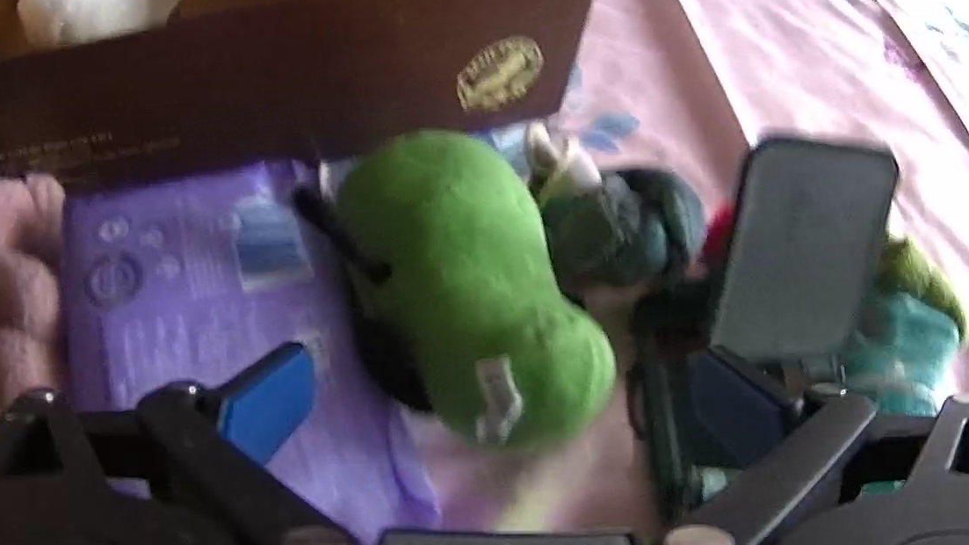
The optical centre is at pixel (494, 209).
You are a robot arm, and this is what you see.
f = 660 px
Where in 3D space is the sewn tag, relative to the camera? Use the camera axes x right, y forward, z up and give the answer in meters. (-0.004, 0.180, -0.056)
What is the 3D position of the dark green toy relative to the camera, given as x, y, z in meters with axes x right, y forward, z up? (0.045, 0.265, -0.013)
position of the fat green plush wrt camera, x right, y forward, z up, units meters? (-0.010, 0.202, -0.027)
